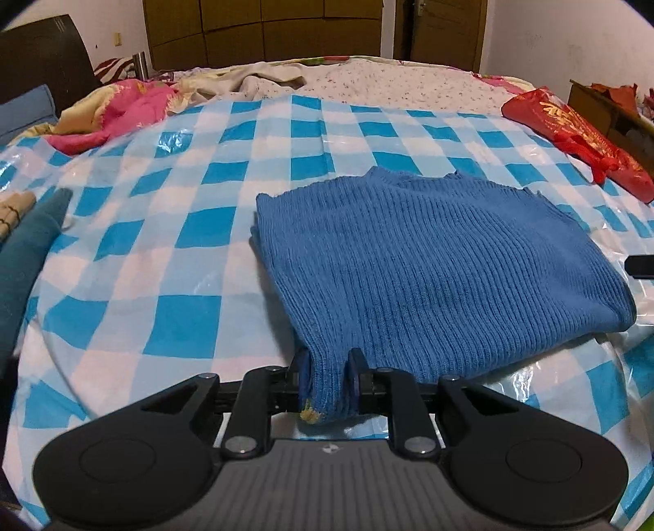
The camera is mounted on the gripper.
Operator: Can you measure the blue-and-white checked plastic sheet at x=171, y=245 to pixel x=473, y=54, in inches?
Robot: 129.2in
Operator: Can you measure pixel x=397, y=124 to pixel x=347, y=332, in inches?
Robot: 16.6in
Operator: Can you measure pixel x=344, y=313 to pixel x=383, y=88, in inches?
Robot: 28.9in
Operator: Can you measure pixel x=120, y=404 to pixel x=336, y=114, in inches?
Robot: 20.3in
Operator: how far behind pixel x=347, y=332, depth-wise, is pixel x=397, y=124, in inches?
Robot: 11.0in
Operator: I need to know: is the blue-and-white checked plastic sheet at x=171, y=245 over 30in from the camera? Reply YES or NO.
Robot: NO
